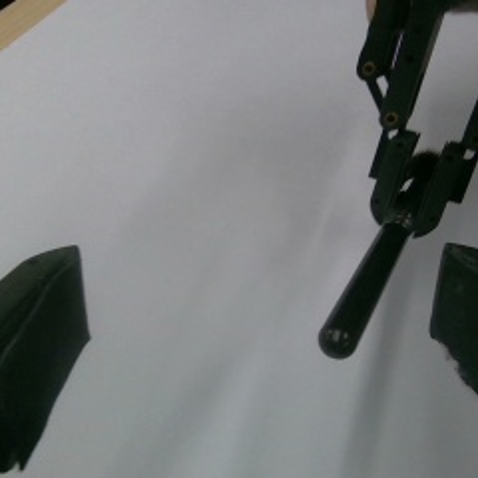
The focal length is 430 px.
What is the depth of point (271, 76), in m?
0.372
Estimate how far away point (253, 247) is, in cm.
26.4
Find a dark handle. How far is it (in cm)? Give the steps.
Location: (343, 331)
Edges: (351, 283), (379, 297)
Span in the image = √((379 − 351)² + (297 − 283)²) = 31 px
Physical span ≈ 1.0 cm
Distance from the camera = focal length × physical span ÷ span in the image = 430 × 1.0 ÷ 31 = 13.9 cm
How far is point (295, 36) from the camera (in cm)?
41.0
